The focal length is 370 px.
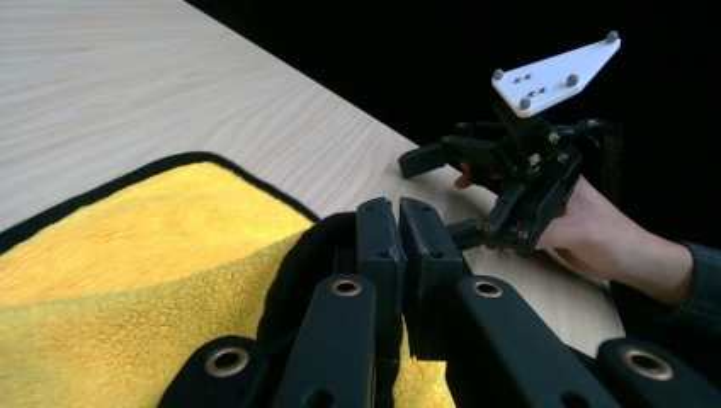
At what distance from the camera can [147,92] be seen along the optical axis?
0.888ft

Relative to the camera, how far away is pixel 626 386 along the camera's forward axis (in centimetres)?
5.2

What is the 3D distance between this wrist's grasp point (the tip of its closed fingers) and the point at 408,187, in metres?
0.224

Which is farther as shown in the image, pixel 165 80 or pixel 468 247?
pixel 165 80

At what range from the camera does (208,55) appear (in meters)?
0.349

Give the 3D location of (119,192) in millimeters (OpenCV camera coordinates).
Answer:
(-126, -6, 192)

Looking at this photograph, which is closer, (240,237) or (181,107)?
(240,237)

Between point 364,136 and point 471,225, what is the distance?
6.31 inches

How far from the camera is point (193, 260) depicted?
0.182 m

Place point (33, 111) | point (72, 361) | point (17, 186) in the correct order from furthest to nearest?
point (33, 111) → point (17, 186) → point (72, 361)

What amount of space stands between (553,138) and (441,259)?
204mm

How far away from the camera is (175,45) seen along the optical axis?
33.8cm

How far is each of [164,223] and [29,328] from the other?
0.073 meters

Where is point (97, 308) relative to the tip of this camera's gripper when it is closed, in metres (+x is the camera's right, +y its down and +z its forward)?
(-0.103, 0.029, 0.016)

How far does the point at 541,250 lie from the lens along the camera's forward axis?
0.351 metres

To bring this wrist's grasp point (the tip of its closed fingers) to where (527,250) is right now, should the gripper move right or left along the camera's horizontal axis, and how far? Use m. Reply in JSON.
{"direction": "right", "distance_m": 0.099}

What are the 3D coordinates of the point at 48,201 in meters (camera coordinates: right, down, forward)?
(-0.152, -0.001, 0.178)

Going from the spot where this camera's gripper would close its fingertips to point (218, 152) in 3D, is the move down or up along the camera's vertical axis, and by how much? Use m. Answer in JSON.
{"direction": "up", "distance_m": 0.044}

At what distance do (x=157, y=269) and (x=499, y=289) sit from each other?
16.0 cm

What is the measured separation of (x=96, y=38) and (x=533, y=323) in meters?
0.365

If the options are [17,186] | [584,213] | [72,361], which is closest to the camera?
[72,361]

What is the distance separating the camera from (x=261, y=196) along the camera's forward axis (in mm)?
235

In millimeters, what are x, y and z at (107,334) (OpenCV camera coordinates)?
(-89, 46, 129)

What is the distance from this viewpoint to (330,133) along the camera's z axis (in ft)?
1.127

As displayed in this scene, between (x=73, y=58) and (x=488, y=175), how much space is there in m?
0.329

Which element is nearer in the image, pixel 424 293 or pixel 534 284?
pixel 424 293

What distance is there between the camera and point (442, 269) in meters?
0.078
